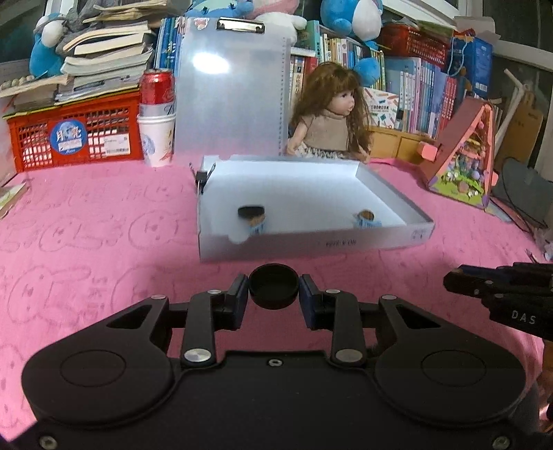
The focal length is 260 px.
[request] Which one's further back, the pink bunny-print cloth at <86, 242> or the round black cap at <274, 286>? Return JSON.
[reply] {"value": "pink bunny-print cloth"}
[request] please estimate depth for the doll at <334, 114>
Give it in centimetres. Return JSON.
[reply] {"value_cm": 47.8}
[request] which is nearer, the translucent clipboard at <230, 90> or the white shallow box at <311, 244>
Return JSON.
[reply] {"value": "white shallow box"}
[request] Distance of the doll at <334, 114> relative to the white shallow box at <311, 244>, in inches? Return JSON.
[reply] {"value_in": 13.0}
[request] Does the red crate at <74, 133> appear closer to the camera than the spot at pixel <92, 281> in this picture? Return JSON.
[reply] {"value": false}
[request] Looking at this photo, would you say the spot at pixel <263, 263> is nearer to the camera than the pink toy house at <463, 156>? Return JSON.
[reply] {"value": true}
